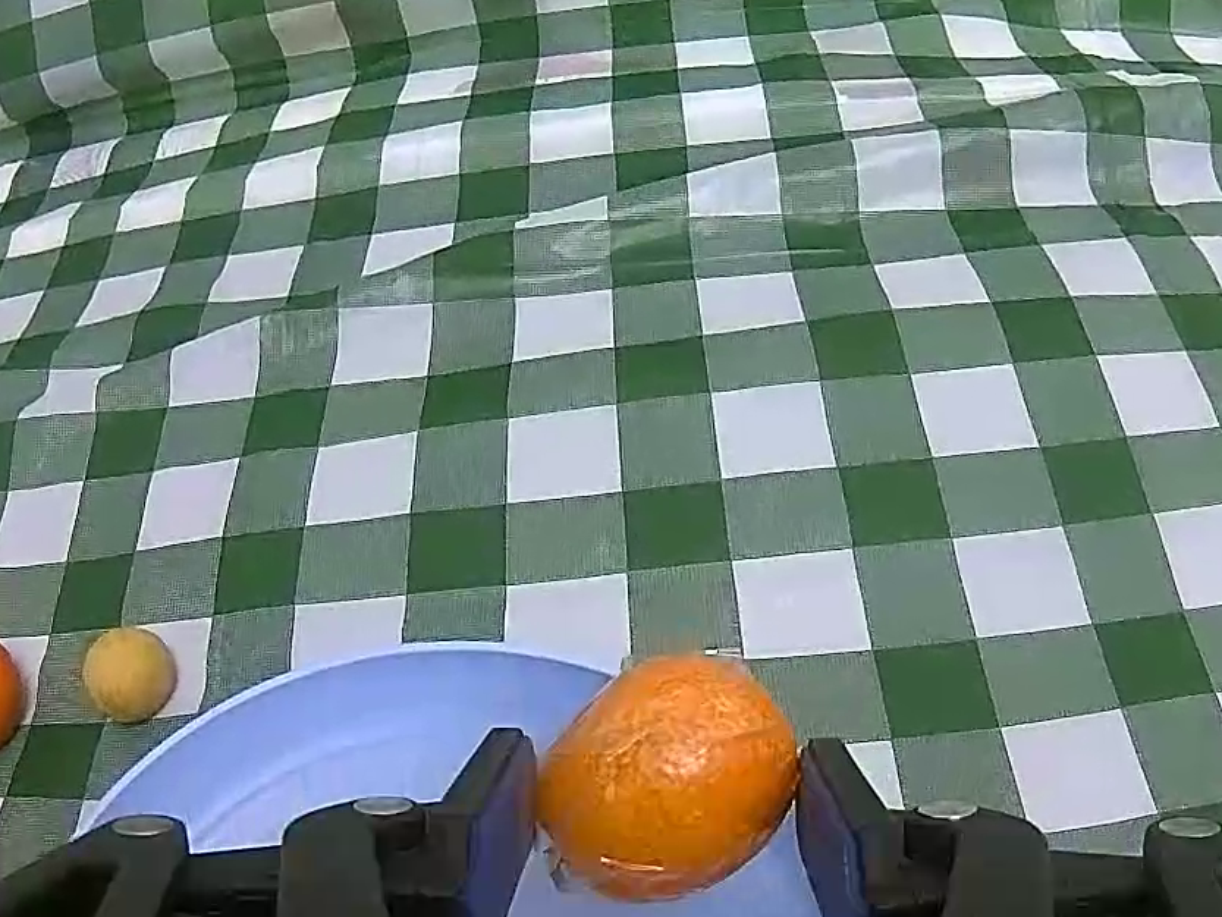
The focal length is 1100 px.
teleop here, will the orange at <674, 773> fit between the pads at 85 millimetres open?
yep
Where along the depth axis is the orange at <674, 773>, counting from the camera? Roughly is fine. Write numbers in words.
one hundred thirty-two millimetres
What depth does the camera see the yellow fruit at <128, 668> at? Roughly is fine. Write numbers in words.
two hundred seventy-five millimetres
